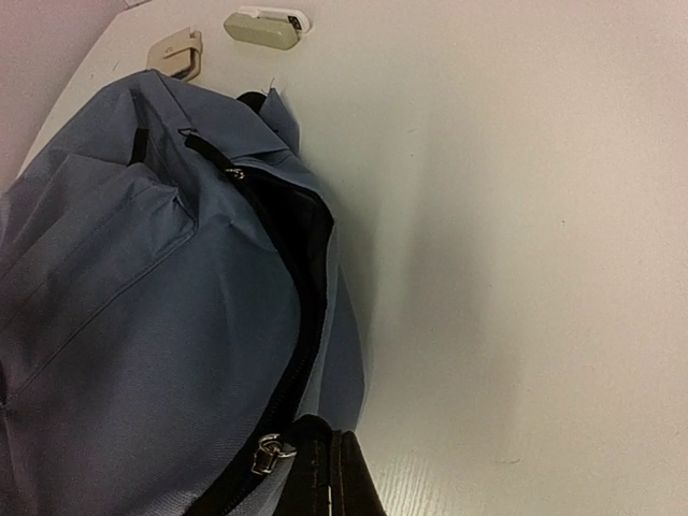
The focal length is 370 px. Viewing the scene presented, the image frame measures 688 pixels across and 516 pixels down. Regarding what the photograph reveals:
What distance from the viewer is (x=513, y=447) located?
0.190m

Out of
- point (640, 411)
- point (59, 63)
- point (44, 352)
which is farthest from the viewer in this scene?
point (59, 63)

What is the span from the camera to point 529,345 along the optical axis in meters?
0.208

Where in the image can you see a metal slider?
(264, 454)

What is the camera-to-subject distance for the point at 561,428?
0.186 metres

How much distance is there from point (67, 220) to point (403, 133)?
0.909 feet

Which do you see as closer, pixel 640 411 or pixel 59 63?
pixel 640 411

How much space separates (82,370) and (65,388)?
0.071ft

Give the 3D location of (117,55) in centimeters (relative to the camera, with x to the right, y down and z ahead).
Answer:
(-35.6, -33.1, 46.9)

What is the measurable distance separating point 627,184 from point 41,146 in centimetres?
74.8

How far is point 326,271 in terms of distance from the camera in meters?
0.179

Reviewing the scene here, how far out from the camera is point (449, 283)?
0.766ft

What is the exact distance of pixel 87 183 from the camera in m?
0.263

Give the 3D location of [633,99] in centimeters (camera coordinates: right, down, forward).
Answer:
(26.8, -14.3, 23.7)

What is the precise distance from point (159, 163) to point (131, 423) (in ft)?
0.630

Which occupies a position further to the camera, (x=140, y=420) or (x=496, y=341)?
(x=496, y=341)

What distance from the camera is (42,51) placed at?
44.7 cm

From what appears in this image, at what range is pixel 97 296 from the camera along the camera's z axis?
0.227 m
